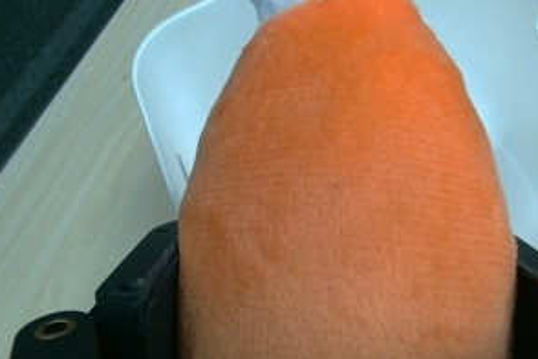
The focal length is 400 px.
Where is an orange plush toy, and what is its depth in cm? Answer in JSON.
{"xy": [348, 242], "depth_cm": 6.7}
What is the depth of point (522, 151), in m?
0.305
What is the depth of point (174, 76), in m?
0.227
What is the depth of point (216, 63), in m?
0.241
